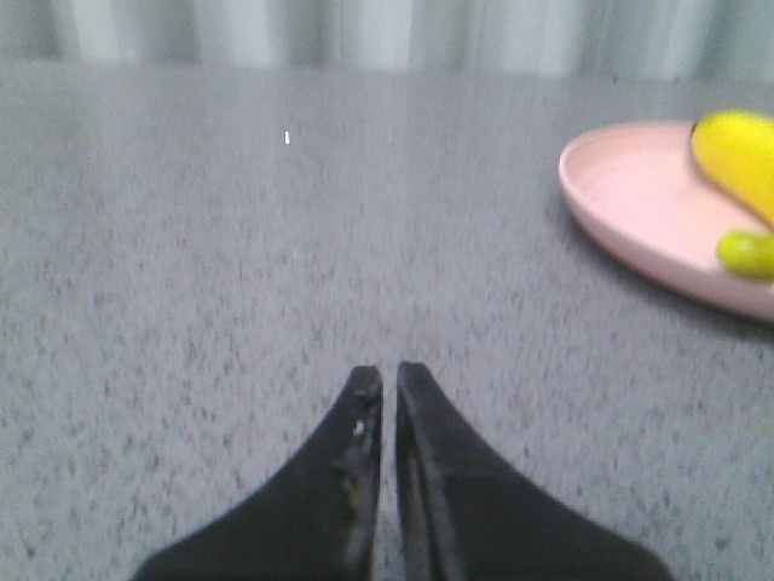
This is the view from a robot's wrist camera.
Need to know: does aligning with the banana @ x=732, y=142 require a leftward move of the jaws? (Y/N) N
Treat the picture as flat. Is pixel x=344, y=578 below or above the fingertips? below
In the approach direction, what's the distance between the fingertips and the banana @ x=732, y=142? 23.4cm
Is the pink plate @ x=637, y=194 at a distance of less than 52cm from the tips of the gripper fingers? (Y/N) Y
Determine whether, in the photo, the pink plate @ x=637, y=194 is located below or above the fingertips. above
